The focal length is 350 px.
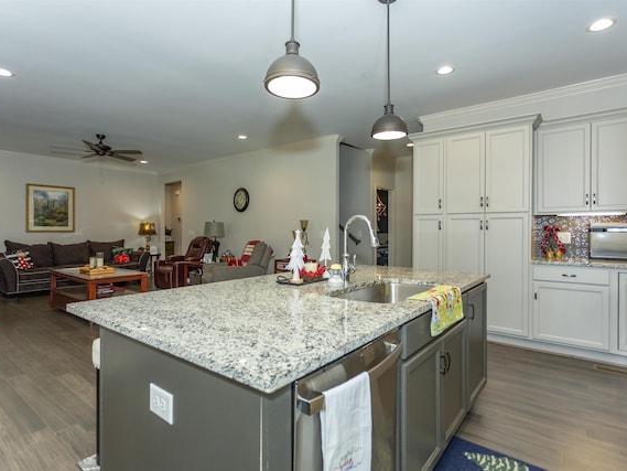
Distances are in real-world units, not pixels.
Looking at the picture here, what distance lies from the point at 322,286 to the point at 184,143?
4.88 metres

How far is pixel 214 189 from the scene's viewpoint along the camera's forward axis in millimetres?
7370

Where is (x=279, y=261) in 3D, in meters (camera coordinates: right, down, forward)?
(-0.54, 0.42, 5.56)

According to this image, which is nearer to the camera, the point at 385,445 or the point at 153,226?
the point at 385,445

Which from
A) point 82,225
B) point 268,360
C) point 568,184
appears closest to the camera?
point 268,360

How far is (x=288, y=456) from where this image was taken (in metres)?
0.88

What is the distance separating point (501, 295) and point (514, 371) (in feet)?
2.90

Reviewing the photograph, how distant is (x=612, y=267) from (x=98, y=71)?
494 centimetres

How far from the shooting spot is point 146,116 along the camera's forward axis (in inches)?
178

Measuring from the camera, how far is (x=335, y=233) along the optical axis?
5.44 meters

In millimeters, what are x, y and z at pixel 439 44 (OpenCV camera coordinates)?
(966, -1464, 2653)

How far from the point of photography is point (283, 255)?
6102 mm

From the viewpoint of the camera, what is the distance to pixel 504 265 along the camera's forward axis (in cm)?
361

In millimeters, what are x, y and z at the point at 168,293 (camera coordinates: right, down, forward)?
(-733, 296, 1772)

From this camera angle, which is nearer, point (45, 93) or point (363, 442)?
point (363, 442)

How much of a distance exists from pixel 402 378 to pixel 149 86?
3634 mm

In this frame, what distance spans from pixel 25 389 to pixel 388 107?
337 cm

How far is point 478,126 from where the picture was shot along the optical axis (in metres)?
3.71

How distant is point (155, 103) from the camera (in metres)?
4.05

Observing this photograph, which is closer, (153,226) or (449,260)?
(449,260)

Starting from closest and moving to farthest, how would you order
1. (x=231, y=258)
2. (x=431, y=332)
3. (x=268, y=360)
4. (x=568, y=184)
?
(x=268, y=360) → (x=431, y=332) → (x=568, y=184) → (x=231, y=258)

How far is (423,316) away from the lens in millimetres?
1547

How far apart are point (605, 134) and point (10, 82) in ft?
19.0
